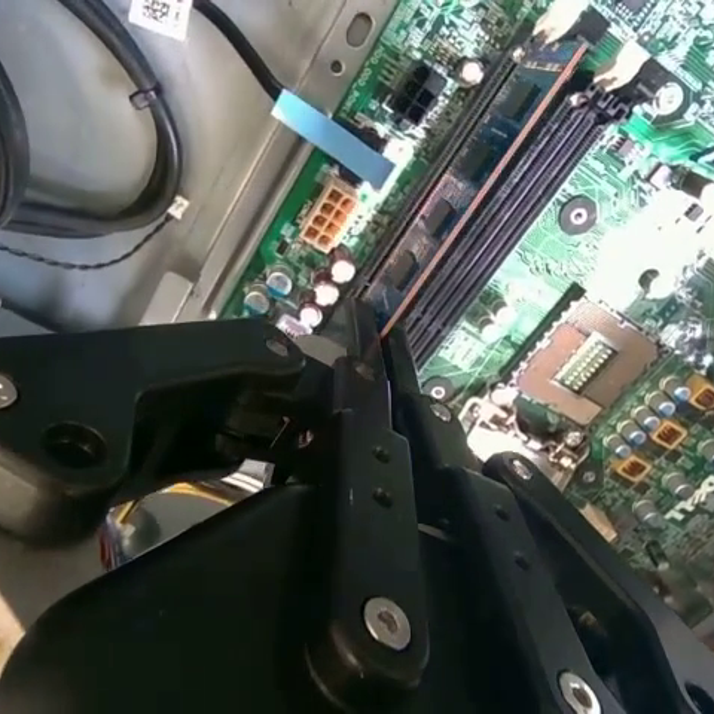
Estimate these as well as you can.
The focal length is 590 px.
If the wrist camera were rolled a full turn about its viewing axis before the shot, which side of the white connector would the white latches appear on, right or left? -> Right.
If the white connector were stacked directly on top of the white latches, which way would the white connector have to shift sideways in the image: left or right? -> Right.
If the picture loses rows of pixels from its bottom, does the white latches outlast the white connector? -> Yes.
